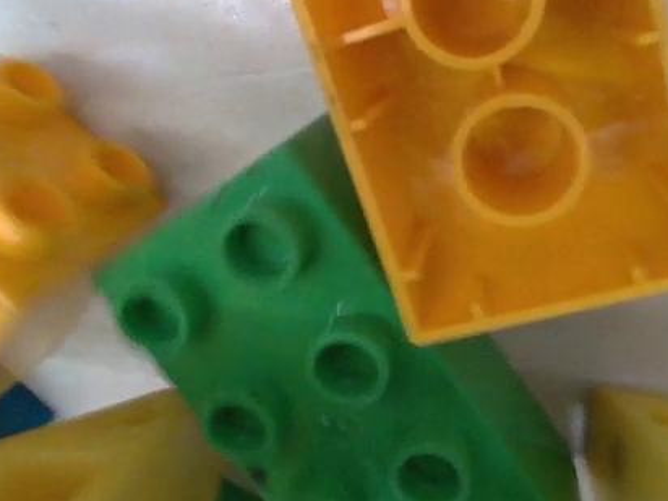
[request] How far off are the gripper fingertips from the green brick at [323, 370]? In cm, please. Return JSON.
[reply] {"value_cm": 3.0}
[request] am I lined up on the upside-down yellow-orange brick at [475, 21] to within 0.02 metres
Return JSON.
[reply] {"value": false}
